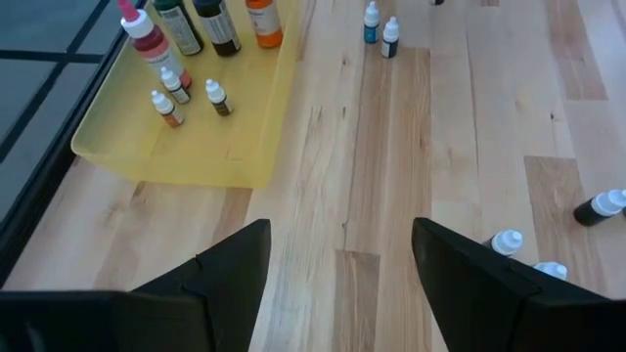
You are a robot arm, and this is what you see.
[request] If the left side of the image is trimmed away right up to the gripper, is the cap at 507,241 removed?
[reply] no
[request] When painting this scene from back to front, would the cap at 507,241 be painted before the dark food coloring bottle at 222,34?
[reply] no
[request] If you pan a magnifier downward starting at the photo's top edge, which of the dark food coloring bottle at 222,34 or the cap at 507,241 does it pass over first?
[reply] the dark food coloring bottle
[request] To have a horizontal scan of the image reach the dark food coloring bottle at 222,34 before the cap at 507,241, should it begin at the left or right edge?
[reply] left
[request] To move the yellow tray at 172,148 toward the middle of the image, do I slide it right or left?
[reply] right
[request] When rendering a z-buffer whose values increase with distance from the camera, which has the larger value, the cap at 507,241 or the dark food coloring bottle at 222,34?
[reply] the dark food coloring bottle
